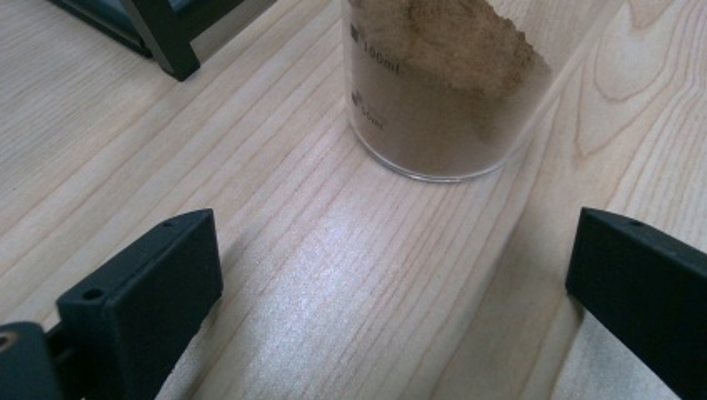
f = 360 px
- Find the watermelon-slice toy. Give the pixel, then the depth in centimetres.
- This image doesn't seem to have a watermelon-slice toy in it.
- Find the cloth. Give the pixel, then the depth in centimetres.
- No cloth in view, so I can't say.
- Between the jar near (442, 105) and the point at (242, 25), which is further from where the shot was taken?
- Of the pair the point at (242, 25) and the jar near (442, 105), the one farther out is the point at (242, 25).
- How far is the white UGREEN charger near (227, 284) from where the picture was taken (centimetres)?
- No white UGREEN charger in view, so I can't say.
